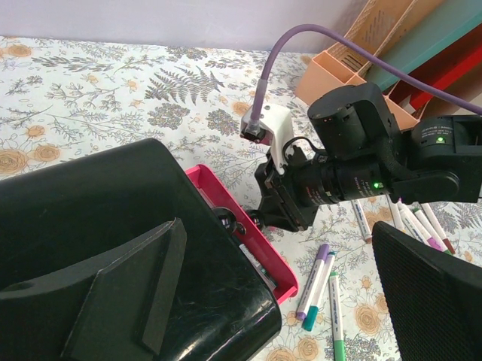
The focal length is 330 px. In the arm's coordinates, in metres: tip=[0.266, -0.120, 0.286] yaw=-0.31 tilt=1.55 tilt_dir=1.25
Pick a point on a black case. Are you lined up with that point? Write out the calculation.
Black case: at (74, 218)
Going straight down, the gripper lands at: (226, 291)
Error right in the picture: about -0.105 m
Error up in the picture: about 0.035 m
Picture right, in the arm's axes = (cos(yaw), sin(yaw)) = (cos(-0.31), sin(-0.31)) = (0.952, -0.305)
Picture up, in the arm's axes = (-sin(yaw), cos(yaw)) = (0.305, 0.952)
Move = error right * picture right + error up * picture up = -0.105 * (0.952, -0.305) + 0.035 * (0.305, 0.952) = (-0.089, 0.065) m
Target = tip + move = (0.266, -0.120) + (-0.089, 0.065) = (0.177, -0.055) m
Distance to move = sqrt((-0.089)^2 + 0.065^2) = 0.110 m
Lined up (within 0.02 m)? 0.110 >= 0.02, so no
